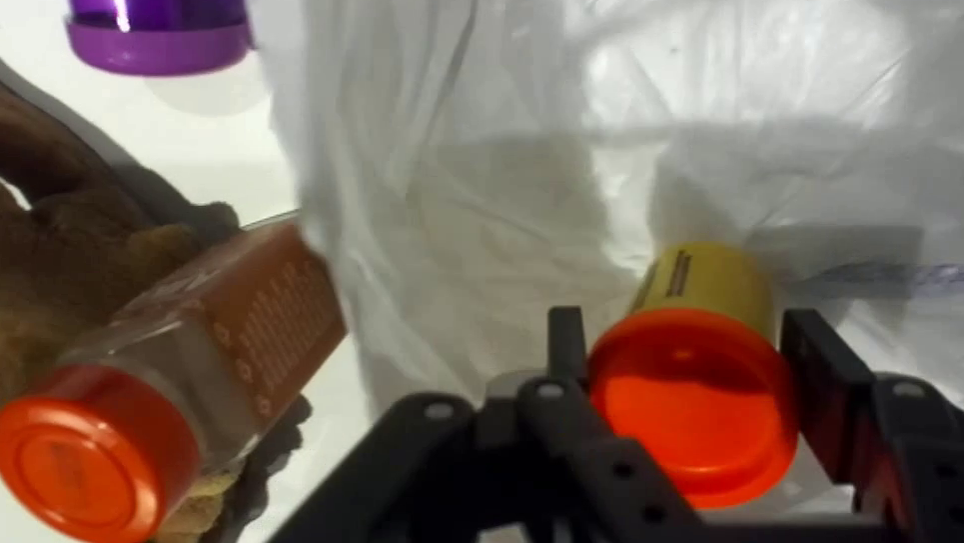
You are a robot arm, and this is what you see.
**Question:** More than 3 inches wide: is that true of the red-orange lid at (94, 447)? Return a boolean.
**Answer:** false

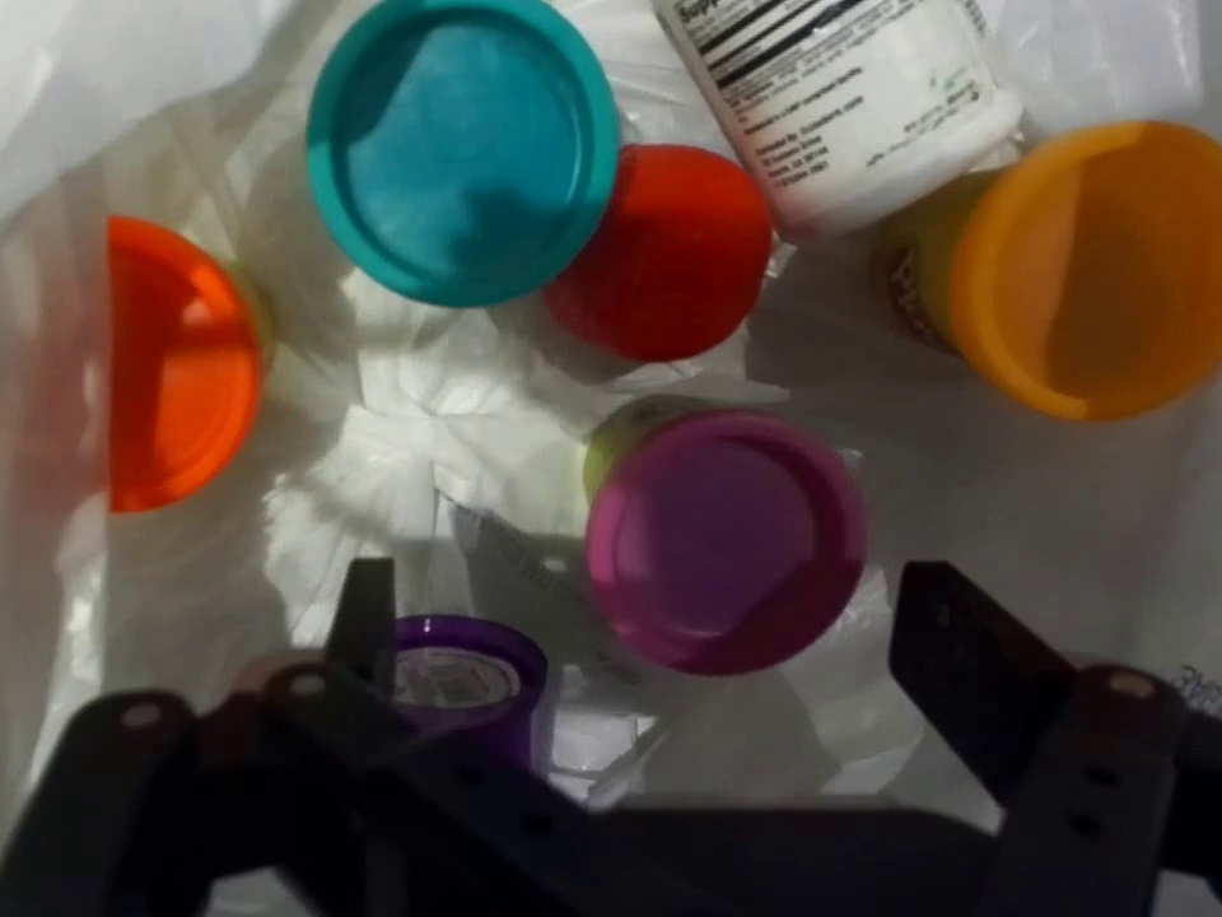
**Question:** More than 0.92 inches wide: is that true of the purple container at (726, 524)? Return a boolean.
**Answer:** true

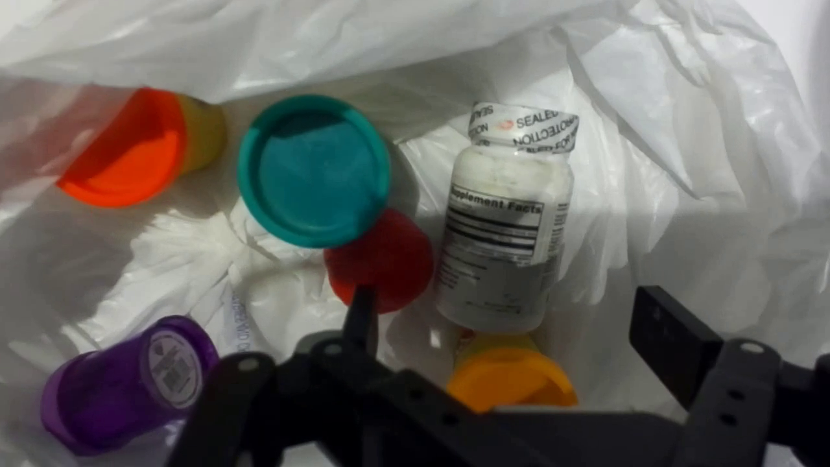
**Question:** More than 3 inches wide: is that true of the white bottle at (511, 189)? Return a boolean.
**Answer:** false

